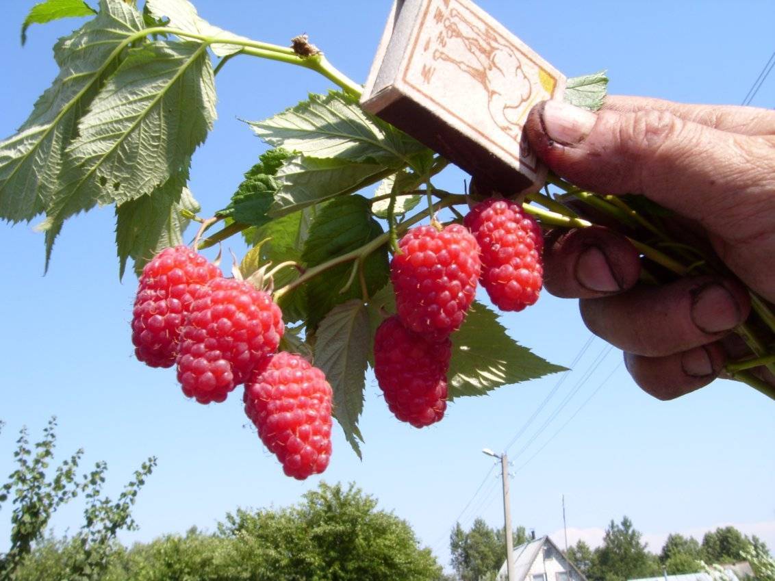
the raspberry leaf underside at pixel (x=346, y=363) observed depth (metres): 0.34
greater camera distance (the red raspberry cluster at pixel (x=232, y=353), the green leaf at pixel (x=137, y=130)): green leaf
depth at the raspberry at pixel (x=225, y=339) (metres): 0.28
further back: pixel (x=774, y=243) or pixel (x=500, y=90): pixel (x=774, y=243)
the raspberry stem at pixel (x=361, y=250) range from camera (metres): 0.33
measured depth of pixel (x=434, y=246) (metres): 0.29
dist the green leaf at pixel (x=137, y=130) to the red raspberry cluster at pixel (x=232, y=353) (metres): 0.10
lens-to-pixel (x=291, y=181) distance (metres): 0.33
